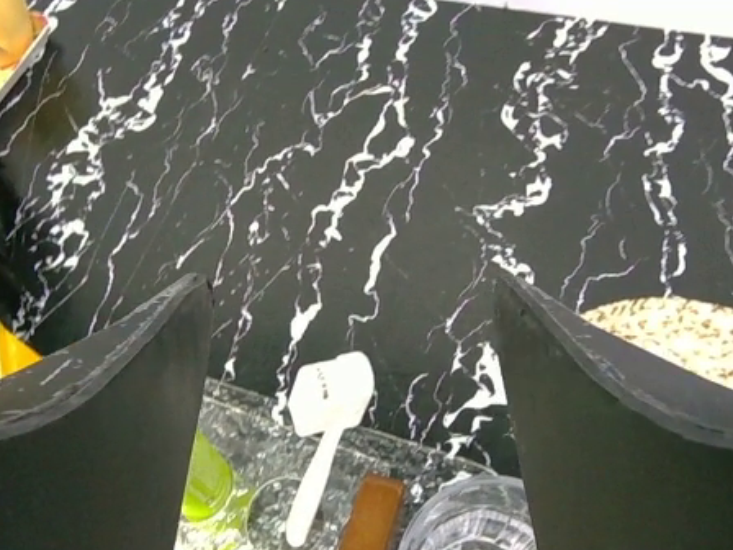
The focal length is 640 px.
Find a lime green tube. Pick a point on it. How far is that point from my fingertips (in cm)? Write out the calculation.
Where the fingertips would meet: at (355, 295), depth ≈ 14.9 cm
Lime green tube: at (210, 483), depth ≈ 27.8 cm
Forward = object depth - fingertip depth = 27.8 - 14.9 = 12.9 cm
Right of the fingertips ≈ -6.5 cm
Down from the fingertips ≈ 9.9 cm
Distance = sqrt(forward^2 + right^2 + down^2) = sqrt(12.9^2 + (-6.5)^2 + 9.9^2) = 17.5 cm
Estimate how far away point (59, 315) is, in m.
0.429
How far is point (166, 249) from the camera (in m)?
0.456
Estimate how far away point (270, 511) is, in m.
0.286
